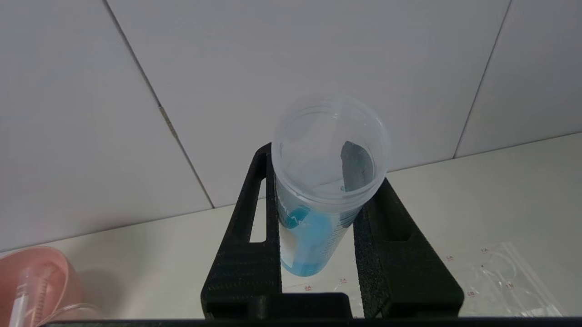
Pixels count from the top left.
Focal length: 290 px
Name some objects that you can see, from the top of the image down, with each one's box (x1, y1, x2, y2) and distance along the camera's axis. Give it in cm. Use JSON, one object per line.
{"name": "clear plastic bag", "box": [442, 242, 566, 317], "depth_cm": 34.5}
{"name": "pink cup", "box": [0, 247, 83, 326], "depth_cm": 33.3}
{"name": "clear plastic tube", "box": [9, 264, 54, 327], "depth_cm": 35.0}
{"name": "clear plastic bag", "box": [283, 274, 364, 318], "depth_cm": 36.7}

